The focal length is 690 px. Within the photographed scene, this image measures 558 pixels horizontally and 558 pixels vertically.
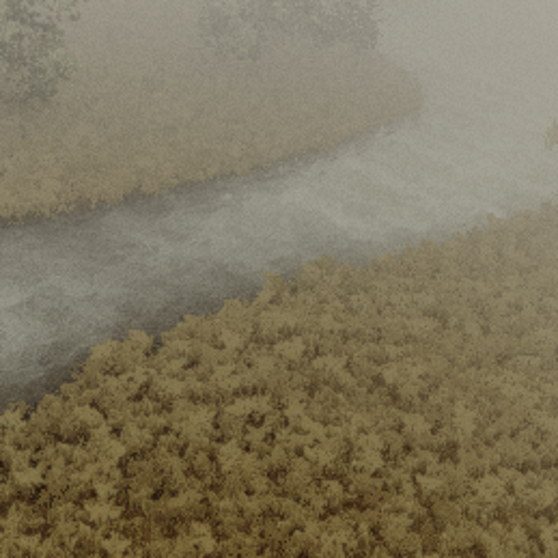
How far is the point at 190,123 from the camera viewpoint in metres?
27.5

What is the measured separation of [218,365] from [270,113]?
17960 millimetres

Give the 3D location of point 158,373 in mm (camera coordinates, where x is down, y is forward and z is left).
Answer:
(1872, 15310, 2416)

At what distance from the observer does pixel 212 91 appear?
103ft

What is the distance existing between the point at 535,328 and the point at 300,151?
1302 centimetres

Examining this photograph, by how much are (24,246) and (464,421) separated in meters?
11.9

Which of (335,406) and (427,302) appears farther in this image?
(427,302)

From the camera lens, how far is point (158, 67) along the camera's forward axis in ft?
110

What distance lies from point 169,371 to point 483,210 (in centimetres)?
1586

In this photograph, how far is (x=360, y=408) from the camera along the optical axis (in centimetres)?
1507

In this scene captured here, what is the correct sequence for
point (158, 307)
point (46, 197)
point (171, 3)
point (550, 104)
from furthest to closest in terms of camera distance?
1. point (171, 3)
2. point (550, 104)
3. point (46, 197)
4. point (158, 307)

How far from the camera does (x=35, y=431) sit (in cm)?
1323

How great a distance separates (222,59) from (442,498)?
29114 millimetres

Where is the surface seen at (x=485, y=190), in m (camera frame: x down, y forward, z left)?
(-3.82, 28.27, -8.88)

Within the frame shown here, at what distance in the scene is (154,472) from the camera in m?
12.6

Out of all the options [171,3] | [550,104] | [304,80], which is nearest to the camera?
[304,80]

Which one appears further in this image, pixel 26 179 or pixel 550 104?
pixel 550 104

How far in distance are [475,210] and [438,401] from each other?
12.8 m

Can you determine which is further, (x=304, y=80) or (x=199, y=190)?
(x=304, y=80)

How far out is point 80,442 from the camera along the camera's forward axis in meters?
13.1

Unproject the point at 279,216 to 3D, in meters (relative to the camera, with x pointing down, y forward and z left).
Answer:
(-2.16, 22.84, -0.10)
